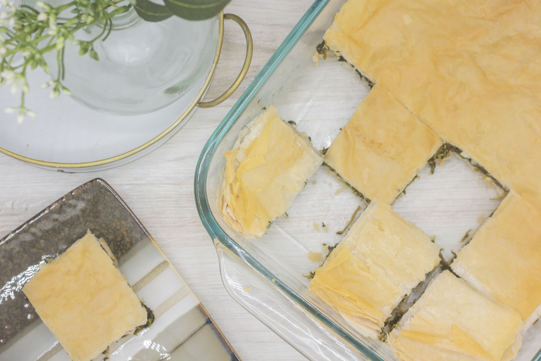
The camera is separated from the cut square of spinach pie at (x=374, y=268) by 39.8 cm.
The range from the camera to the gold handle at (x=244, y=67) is 36.0 cm.
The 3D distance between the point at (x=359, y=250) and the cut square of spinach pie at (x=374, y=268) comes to 1.7 cm.
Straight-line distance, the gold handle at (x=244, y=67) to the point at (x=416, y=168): 15.0 cm.
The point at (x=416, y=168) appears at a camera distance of 40.3 cm.
